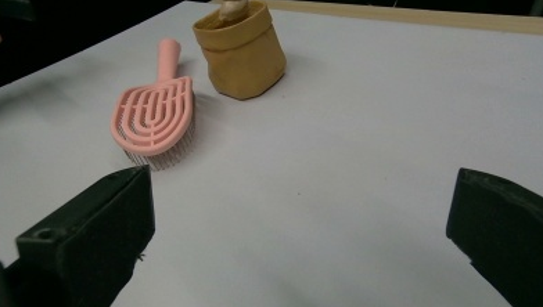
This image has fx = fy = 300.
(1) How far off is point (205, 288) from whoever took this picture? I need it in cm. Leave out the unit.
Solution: 17.6
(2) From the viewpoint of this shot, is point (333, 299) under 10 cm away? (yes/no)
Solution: No
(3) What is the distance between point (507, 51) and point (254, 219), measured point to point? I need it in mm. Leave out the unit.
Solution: 291
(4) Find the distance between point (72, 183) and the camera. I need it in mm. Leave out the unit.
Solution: 273
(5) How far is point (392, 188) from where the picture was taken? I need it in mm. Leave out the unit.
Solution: 201
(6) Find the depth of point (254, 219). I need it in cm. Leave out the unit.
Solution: 20.6
